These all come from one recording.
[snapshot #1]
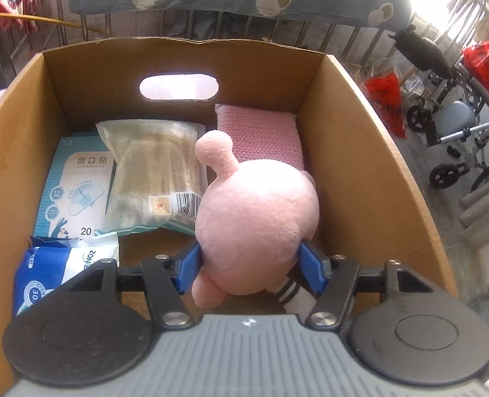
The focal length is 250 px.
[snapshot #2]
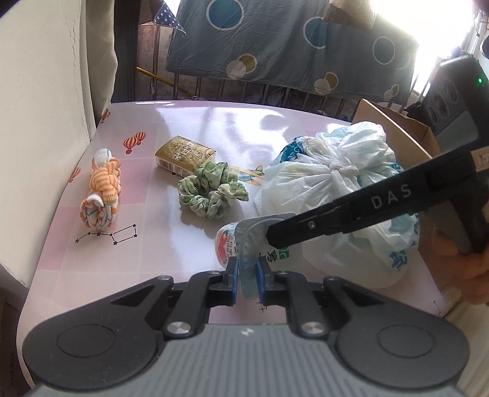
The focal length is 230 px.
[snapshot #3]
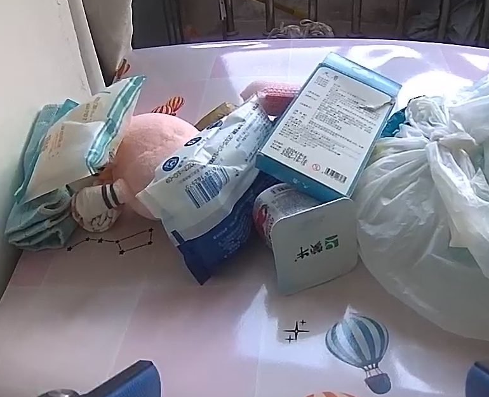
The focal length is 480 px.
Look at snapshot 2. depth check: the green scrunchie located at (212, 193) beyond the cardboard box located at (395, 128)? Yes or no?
no
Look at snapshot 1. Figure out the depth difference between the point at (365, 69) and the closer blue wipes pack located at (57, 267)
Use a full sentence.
The range offset of the point at (365, 69) beyond the blue wipes pack located at (57, 267) is 114.7 cm.
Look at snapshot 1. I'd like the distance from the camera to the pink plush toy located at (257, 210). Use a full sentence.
The distance between the lens and the pink plush toy located at (257, 210) is 12.4 cm.
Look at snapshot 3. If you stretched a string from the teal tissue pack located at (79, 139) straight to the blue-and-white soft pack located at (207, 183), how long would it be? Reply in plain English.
Straight-line distance, the teal tissue pack located at (79, 139) to the blue-and-white soft pack located at (207, 183): 10.6 cm.
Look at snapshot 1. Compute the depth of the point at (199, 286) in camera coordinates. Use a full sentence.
The image puts the point at (199, 286) at a depth of 13.5 cm.
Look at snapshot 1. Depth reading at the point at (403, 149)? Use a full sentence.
The point at (403, 149) sits 107.7 cm from the camera.
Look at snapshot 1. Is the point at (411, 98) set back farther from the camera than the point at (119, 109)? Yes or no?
yes
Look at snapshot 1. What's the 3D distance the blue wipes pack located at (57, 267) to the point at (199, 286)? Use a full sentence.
The 3D distance between the blue wipes pack located at (57, 267) and the point at (199, 286) comes to 9.7 cm.
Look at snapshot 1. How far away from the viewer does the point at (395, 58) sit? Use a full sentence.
The point at (395, 58) appears at a camera distance of 114.3 cm.
